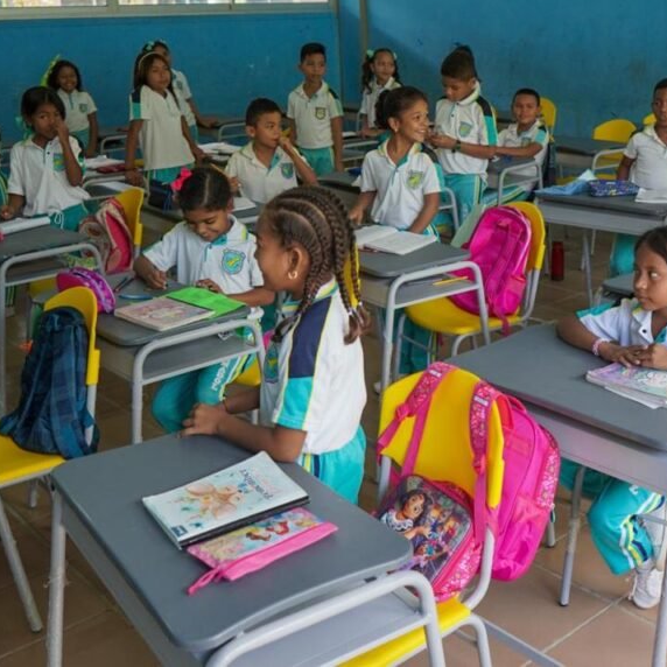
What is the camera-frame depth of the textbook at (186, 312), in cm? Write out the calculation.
Opposite edges: (114, 312), (242, 305)
Actual size across the line of sight ≈ 35.2 cm
Size in the image = √((242 - 114)² + (312 - 305)²) = 128 px
Focal length ≈ 940 px
Distance = focal length · actual size / size in the image = 940 · 35.2 / 128 = 258.5 cm
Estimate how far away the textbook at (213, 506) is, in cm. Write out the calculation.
Opposite edges: (157, 524), (288, 475)
Actual size across the line of sight ≈ 22.2 cm
Size in the image = √((288 - 157)² + (524 - 475)²) = 140 px
Distance = focal length · actual size / size in the image = 940 · 22.2 / 140 = 149.1 cm
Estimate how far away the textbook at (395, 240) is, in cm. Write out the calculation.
Opposite edges: (354, 232), (430, 244)
Actual size across the line of sight ≈ 27.0 cm
Size in the image = √((430 - 354)² + (244 - 232)²) = 77 px
Distance = focal length · actual size / size in the image = 940 · 27.0 / 77 = 329.6 cm
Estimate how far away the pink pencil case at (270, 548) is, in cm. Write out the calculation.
Opposite edges: (193, 583), (335, 530)
Actual size across the line of sight ≈ 22.0 cm
Size in the image = √((335 - 193)² + (583 - 530)²) = 152 px
Distance = focal length · actual size / size in the image = 940 · 22.0 / 152 = 136.1 cm
